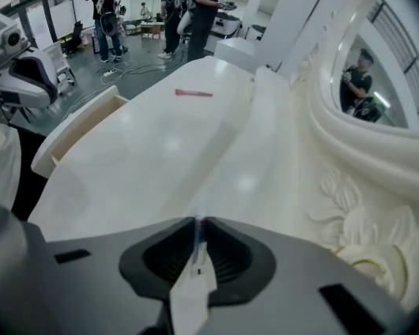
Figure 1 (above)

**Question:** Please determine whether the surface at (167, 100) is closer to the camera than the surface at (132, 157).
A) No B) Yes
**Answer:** A

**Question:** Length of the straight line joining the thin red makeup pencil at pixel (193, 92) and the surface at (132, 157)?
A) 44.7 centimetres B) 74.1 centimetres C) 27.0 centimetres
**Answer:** C

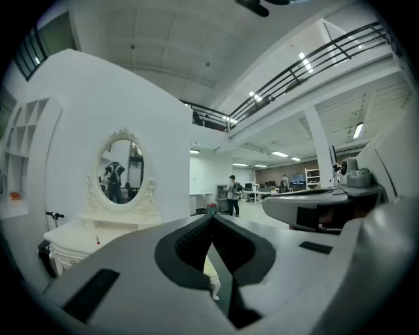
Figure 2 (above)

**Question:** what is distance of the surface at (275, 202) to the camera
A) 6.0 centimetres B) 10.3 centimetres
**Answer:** B

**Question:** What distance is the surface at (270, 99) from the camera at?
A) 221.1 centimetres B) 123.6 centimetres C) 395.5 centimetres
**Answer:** A

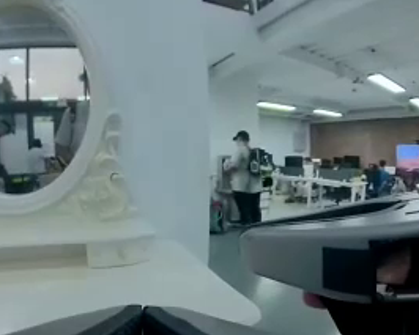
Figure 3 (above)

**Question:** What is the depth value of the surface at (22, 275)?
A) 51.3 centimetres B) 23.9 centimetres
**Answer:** A

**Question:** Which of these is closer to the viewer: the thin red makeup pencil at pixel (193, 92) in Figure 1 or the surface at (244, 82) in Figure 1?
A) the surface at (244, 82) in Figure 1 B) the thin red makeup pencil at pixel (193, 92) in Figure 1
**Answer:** B

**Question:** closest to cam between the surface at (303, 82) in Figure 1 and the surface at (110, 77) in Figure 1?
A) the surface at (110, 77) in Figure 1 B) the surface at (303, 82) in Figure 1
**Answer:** B

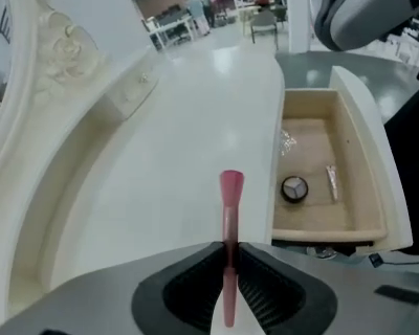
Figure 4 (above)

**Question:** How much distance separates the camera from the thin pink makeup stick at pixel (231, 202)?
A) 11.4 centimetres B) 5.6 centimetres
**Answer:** A

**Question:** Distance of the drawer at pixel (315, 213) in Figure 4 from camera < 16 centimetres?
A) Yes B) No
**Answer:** B

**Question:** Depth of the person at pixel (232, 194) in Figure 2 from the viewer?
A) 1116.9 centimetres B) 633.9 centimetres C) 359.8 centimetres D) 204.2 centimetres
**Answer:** C

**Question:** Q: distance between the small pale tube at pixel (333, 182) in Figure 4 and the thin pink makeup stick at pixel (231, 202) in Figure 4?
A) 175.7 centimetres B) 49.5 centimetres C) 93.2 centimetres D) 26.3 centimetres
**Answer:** D

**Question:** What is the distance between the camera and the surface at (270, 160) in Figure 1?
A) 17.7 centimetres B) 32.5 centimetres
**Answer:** A

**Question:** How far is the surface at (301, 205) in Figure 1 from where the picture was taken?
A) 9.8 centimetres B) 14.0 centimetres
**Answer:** B

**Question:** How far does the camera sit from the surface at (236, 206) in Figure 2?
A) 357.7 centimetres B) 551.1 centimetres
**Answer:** A

